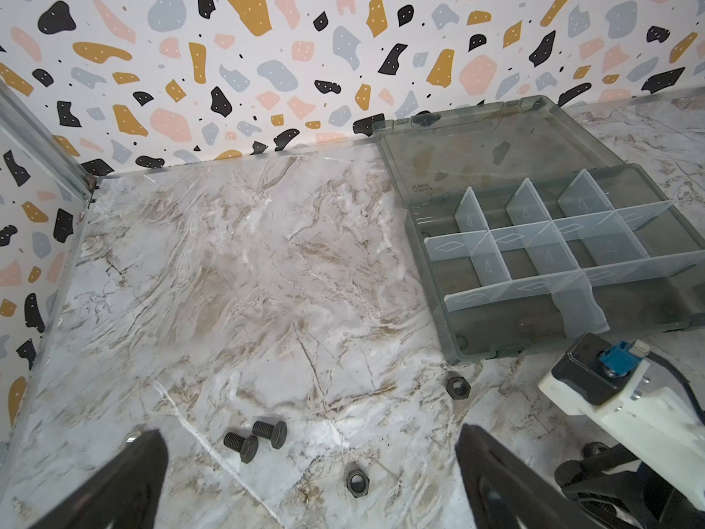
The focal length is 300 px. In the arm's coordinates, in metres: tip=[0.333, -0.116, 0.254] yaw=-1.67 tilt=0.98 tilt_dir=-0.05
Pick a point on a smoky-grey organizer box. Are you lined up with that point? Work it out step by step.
Smoky-grey organizer box: at (555, 247)
Where the gripper would land if it went straight down: (330, 456)
Error right in the image ≈ 0.266 m
Error up in the image ≈ 0.191 m
Image right, in the arm's axes = (cos(yaw), sin(yaw)) = (cos(-1.67), sin(-1.67)) = (-0.099, -0.995)
Image up, in the arm's axes = (-sin(yaw), cos(yaw)) = (0.995, -0.099)
Move = error right · image right + error up · image up = 0.266 · (-0.099, -0.995) + 0.191 · (0.995, -0.099) = (0.164, -0.284) m
New position = tip + move = (0.333, -0.116) + (0.164, -0.284) = (0.497, -0.400) m
Distance to move = √(0.164² + (-0.284)²) = 0.328 m
Lined up (within 0.02 m)? 0.328 ≥ 0.02, so no
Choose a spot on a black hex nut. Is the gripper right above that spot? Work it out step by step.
Black hex nut: at (458, 388)
Where the gripper would land if it went straight down: (330, 456)
Error right in the image ≈ 0.142 m
Error up in the image ≈ 0.058 m
Image right, in the arm's axes = (cos(yaw), sin(yaw)) = (cos(-1.67), sin(-1.67)) = (-0.099, -0.995)
Image up, in the arm's axes = (-sin(yaw), cos(yaw)) = (0.995, -0.099)
Move = error right · image right + error up · image up = 0.142 · (-0.099, -0.995) + 0.058 · (0.995, -0.099) = (0.044, -0.147) m
New position = tip + move = (0.333, -0.116) + (0.044, -0.147) = (0.377, -0.263) m
Distance to move = √(0.044² + (-0.147)²) = 0.153 m
Lined up (within 0.02 m)? 0.153 ≥ 0.02, so no
